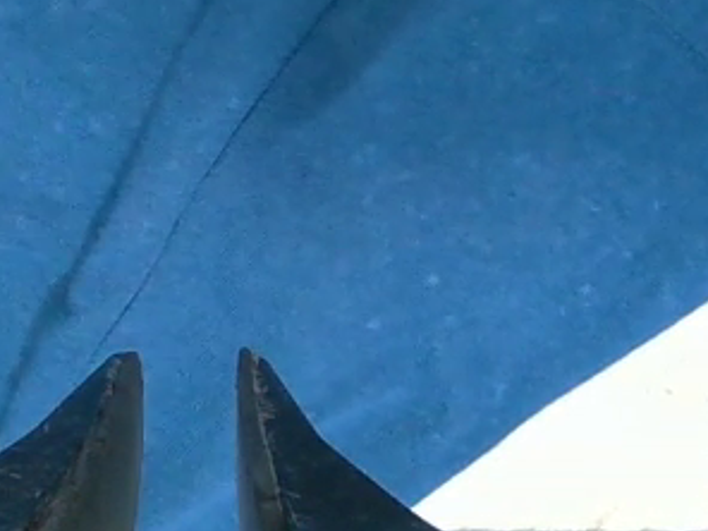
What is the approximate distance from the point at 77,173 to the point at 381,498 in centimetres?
11.1

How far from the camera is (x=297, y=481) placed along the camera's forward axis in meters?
0.09

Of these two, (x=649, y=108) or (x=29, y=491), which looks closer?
(x=29, y=491)

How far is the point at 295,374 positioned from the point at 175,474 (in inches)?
1.68

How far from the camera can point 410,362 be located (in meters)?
0.22

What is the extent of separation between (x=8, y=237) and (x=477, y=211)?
95 mm

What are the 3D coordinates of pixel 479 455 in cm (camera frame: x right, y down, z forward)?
(3.0, 4.7, 23.7)

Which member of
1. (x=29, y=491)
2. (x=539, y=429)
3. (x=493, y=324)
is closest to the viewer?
(x=29, y=491)

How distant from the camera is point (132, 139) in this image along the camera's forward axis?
176mm

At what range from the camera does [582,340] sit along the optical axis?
21.9 centimetres

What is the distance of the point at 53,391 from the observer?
202 mm

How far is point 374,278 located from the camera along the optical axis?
20.2cm

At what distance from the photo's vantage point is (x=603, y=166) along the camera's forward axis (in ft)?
0.64

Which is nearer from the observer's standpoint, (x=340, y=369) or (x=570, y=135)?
(x=570, y=135)

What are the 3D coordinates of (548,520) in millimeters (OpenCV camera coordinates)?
(52, 69, 265)

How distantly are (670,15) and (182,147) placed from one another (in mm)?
90

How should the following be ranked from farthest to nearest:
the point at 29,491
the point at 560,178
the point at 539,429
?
the point at 539,429 → the point at 560,178 → the point at 29,491

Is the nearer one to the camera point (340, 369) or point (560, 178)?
point (560, 178)

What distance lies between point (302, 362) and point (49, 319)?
5.7 centimetres

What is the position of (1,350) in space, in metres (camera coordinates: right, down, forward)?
(-0.078, 0.019, 0.200)

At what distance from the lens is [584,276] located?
0.21m

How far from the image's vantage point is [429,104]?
0.588ft

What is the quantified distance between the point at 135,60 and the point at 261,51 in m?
0.02
